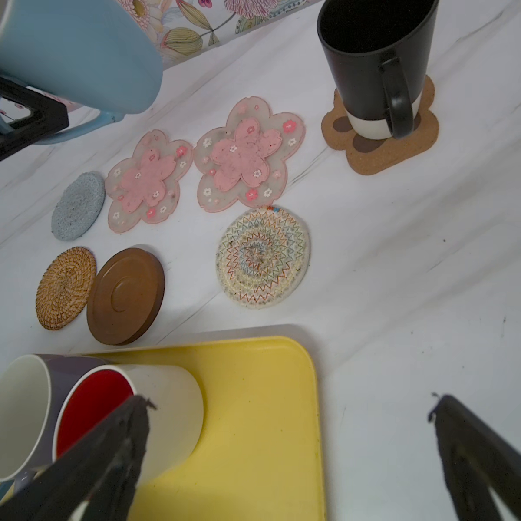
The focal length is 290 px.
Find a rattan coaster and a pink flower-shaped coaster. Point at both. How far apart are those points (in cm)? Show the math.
Rattan coaster: pixel (68, 277), depth: about 40.1 cm
Pink flower-shaped coaster: pixel (242, 153), depth: about 36.5 cm
Gap in the image plane: about 28.6 cm
Depth gap = 40.1 - 36.5 = 3.6 cm
Distance = sqrt(gap in the image plane^2 + depth gap^2) = sqrt(28.6^2 + 3.6^2) = 28.8 cm
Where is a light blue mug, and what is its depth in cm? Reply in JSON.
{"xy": [68, 47], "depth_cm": 18.8}
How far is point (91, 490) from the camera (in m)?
0.071
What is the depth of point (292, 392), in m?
0.248
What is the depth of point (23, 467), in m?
0.220
